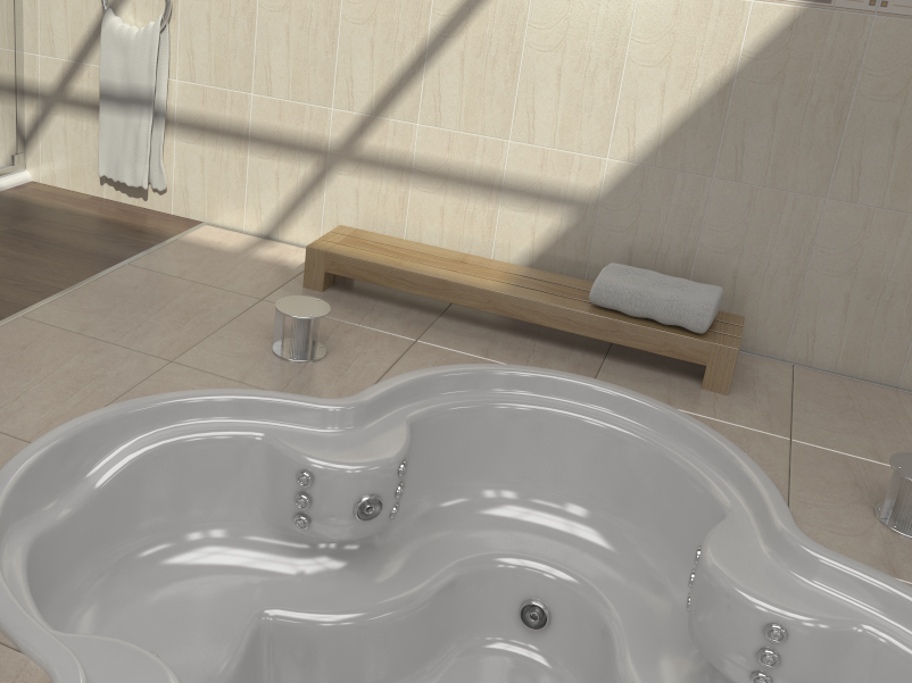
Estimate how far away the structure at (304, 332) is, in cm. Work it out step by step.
Edges: (301, 295), (301, 361)
Real span ≈ 18.0 cm
Span in pixels = 361 - 295 = 66 px
Focal length ≈ 1010 px
Distance from the camera = focal length · real span / span in pixels = 1010 · 18.0 / 66 = 275.5 cm
